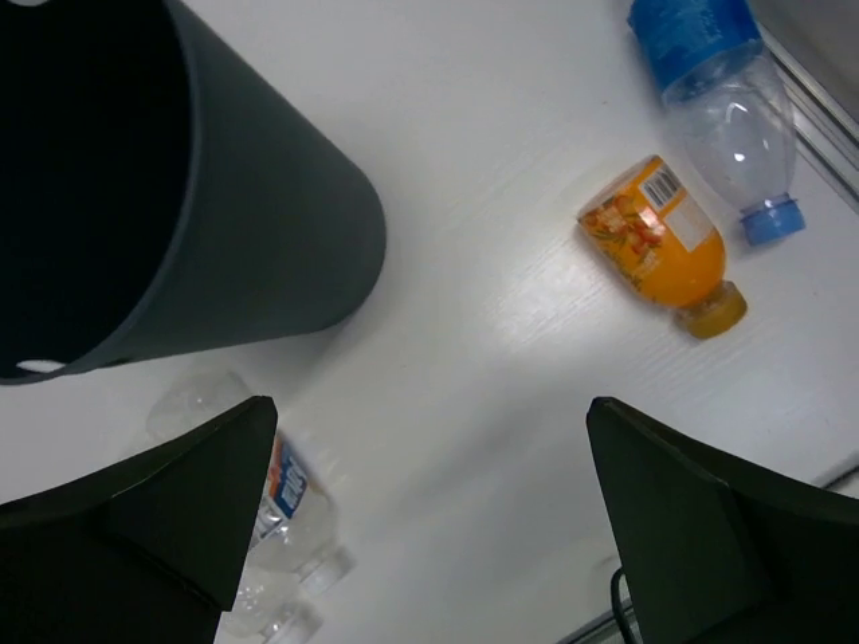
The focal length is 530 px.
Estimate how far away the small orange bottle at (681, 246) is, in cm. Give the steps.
Real span ≈ 5.9 cm
Edges: (632, 287), (711, 223)
Apparent span = √((711 − 632)² + (287 − 223)²) = 102 px
Distance from the camera = focal length × real span / apparent span = 530 × 5.9 / 102 = 30.7 cm
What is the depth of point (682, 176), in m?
0.37
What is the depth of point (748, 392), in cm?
36.0
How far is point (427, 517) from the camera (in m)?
0.42
